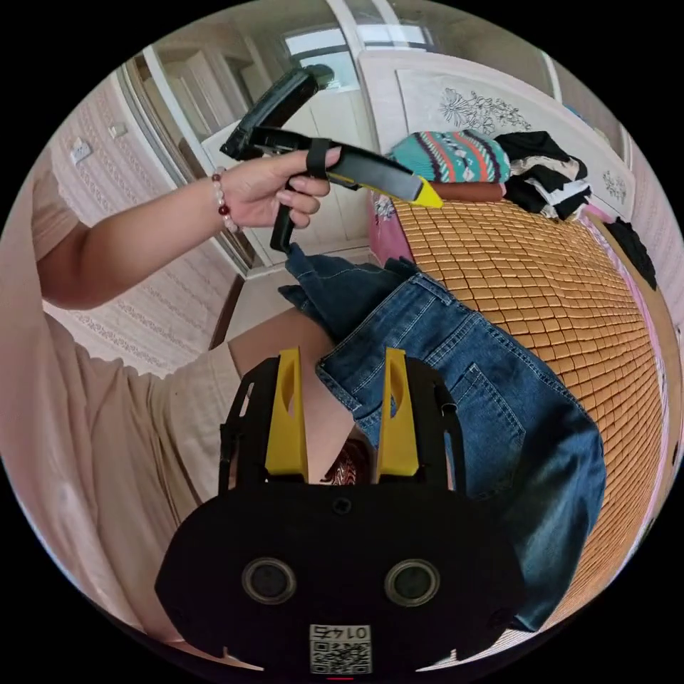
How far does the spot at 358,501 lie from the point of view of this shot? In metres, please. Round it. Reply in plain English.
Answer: Roughly 0.04 m.
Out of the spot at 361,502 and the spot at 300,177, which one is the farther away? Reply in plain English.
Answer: That's the spot at 300,177.
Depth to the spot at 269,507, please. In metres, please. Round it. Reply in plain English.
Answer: About 0.04 m from the camera.
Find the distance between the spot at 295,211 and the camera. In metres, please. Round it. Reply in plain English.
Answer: The spot at 295,211 sits about 0.18 m away.
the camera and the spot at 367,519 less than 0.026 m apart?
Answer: no
